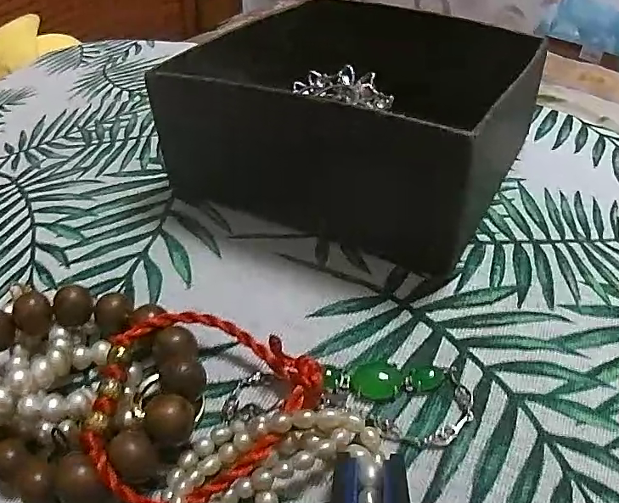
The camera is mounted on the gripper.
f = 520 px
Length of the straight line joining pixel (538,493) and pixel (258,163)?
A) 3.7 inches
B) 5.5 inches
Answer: B
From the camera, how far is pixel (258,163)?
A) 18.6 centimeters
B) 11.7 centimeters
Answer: A
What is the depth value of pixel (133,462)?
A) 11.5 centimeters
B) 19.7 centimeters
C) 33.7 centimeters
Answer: A
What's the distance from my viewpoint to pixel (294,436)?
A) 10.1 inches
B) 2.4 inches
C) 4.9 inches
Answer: C
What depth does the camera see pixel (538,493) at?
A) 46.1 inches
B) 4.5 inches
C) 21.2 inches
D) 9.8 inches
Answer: B
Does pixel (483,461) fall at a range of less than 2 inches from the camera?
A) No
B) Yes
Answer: A
